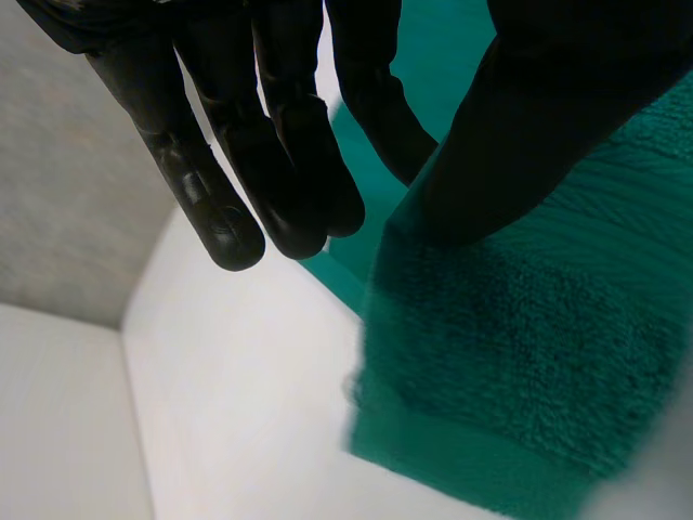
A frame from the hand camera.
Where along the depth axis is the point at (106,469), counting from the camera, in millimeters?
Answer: 427 mm
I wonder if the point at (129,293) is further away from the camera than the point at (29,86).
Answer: yes
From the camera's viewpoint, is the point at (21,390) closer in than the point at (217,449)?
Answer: no
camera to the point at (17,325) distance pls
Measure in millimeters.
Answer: 556 mm
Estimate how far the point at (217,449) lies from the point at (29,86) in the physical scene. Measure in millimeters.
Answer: 503 mm
